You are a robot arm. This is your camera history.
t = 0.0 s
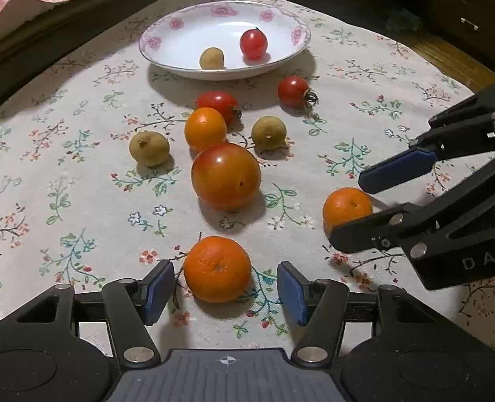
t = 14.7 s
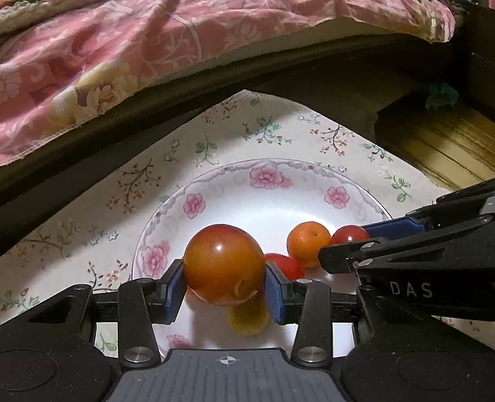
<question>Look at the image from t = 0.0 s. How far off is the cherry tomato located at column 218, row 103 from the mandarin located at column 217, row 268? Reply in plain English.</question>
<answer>roughly 14.2 cm</answer>
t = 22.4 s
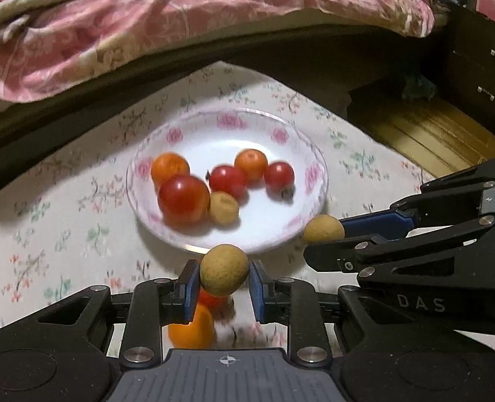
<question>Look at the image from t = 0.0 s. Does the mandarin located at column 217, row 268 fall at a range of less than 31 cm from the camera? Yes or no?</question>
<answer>Yes</answer>
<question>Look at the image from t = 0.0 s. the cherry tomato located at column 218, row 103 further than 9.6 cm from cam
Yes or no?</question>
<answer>Yes</answer>
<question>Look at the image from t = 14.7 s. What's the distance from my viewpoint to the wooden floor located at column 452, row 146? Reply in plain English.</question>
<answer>I'd estimate 79.8 cm.</answer>
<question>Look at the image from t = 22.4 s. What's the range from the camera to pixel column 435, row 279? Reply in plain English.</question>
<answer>It's 8.1 cm away.</answer>
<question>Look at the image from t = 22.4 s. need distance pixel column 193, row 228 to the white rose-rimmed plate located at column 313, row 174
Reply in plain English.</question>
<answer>12.1 cm or so.</answer>
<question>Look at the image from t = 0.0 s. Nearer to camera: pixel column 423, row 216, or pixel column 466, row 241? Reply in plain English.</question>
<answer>Pixel column 466, row 241, I think.</answer>
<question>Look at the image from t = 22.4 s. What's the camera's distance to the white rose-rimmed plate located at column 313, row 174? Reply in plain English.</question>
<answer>It's about 27.1 cm away.</answer>
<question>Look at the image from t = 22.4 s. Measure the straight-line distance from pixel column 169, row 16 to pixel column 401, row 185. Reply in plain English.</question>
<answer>That's roughly 34.0 cm.</answer>
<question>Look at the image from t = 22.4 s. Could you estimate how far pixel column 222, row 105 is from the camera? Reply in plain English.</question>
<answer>Looks like 38.5 cm.</answer>
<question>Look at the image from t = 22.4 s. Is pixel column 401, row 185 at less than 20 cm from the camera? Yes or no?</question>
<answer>No</answer>
